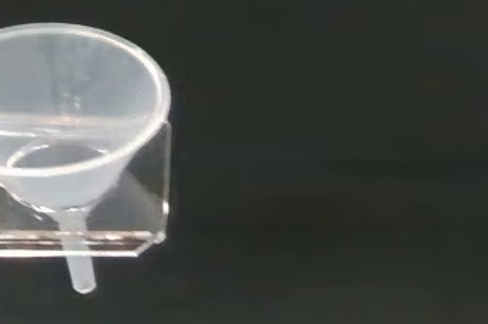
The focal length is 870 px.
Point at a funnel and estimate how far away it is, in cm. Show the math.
Location: (45, 106)
Endpoints: (2, 187), (141, 50)
Span in the image = sqrt((141 - 2)^2 + (187 - 50)^2) = 195 px
Physical span: about 7.7 cm
Depth = focal length * physical span / span in the image = 870 * 7.7 / 195 = 34.4 cm
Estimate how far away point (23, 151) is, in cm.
35.3
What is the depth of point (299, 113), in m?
0.699
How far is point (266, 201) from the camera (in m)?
0.629
